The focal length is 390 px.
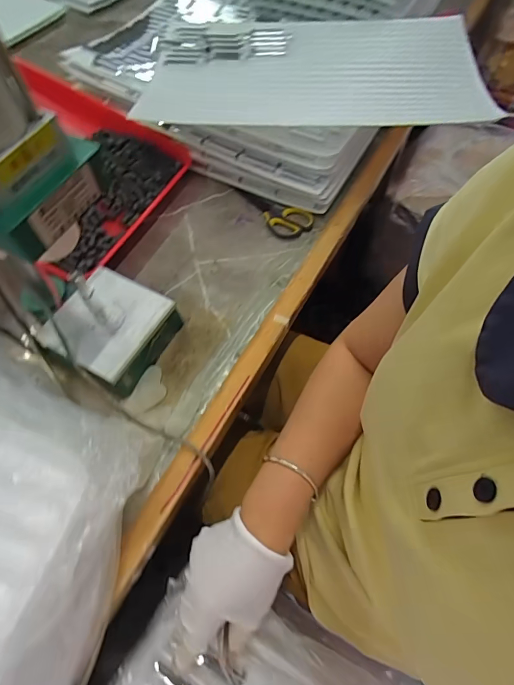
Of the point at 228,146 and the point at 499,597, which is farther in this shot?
the point at 228,146

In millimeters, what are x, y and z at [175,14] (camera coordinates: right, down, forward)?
(-154, -616, 744)

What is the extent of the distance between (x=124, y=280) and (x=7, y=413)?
217 mm

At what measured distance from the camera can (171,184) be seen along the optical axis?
61.4 centimetres

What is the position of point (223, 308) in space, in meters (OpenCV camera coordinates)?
(-0.046, -0.047, 0.535)

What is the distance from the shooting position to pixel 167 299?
477 millimetres

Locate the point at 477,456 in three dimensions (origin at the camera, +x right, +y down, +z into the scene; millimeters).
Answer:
(118, 61, 206)

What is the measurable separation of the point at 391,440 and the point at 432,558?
76 millimetres

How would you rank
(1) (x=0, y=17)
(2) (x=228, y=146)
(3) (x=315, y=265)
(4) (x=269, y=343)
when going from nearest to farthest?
(4) (x=269, y=343) → (3) (x=315, y=265) → (2) (x=228, y=146) → (1) (x=0, y=17)

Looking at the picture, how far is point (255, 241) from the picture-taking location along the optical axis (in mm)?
589

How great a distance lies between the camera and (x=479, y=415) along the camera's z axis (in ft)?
0.687

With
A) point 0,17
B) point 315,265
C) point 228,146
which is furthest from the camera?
point 0,17

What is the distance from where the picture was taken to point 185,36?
0.682 metres

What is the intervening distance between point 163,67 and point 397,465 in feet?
2.321

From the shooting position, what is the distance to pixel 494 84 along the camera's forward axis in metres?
1.158

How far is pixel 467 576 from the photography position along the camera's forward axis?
20.3cm

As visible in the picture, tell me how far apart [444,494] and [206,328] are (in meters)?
0.362

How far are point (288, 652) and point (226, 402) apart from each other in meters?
0.262

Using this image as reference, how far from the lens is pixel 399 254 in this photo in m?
1.131

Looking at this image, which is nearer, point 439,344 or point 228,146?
point 439,344

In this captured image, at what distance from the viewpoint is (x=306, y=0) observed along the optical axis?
76.1 centimetres

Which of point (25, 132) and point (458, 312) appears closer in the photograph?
point (458, 312)

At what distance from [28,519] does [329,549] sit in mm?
287
